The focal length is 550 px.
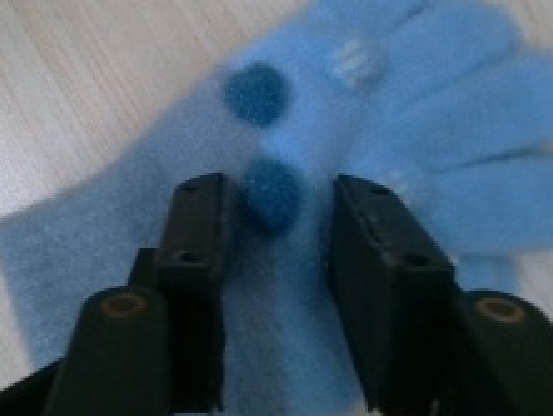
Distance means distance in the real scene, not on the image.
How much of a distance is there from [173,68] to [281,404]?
8.3cm

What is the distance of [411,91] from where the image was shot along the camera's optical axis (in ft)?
0.43

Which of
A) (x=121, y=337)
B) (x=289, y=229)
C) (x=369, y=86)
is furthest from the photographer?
(x=369, y=86)

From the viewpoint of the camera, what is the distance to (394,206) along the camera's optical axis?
0.301 feet

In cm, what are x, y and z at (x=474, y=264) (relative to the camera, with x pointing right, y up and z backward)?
(4.5, -1.3, -13.1)

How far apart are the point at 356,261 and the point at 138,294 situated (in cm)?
3.5

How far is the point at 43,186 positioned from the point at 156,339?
8.9 centimetres

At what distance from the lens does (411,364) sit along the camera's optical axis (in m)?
0.07

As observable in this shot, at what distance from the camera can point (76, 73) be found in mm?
135

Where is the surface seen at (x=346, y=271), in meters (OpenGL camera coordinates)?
(0.011, -0.011, -0.093)

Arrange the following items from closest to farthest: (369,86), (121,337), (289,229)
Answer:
(121,337)
(289,229)
(369,86)

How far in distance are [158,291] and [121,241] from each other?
3.1 cm

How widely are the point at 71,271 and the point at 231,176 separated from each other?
0.04 metres

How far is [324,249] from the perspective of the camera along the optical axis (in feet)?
0.35

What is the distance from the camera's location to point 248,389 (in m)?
0.12

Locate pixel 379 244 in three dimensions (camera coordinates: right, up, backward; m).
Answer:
(0.014, -0.005, -0.079)

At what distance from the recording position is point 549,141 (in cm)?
13.6

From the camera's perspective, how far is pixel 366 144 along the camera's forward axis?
0.12m

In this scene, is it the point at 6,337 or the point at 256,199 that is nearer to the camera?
the point at 256,199

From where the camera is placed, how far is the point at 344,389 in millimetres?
112

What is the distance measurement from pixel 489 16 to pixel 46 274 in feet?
0.39

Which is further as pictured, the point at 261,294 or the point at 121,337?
the point at 261,294

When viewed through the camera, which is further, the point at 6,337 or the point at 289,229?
the point at 6,337
